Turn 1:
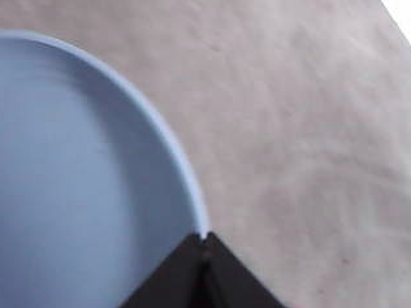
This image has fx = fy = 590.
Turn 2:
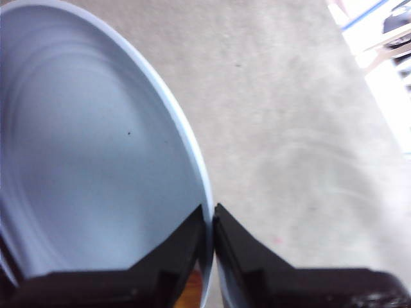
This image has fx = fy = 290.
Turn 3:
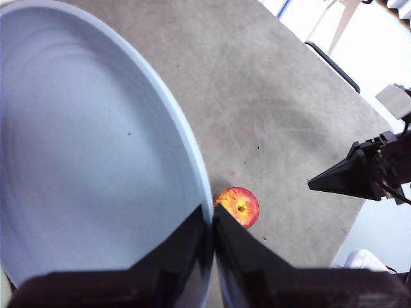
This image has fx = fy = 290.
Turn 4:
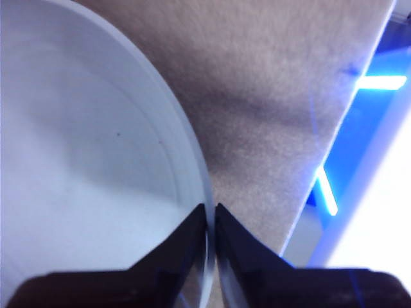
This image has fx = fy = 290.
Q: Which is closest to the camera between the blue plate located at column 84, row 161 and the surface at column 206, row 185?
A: The surface at column 206, row 185.
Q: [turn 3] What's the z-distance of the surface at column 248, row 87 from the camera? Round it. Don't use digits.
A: Sixty-eight centimetres.
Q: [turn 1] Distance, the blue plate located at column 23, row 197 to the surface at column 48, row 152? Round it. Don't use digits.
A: Three centimetres.
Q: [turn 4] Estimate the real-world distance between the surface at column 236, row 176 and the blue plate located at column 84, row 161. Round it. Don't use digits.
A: Nine centimetres.
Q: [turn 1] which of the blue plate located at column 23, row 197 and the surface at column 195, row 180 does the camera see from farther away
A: The surface at column 195, row 180.
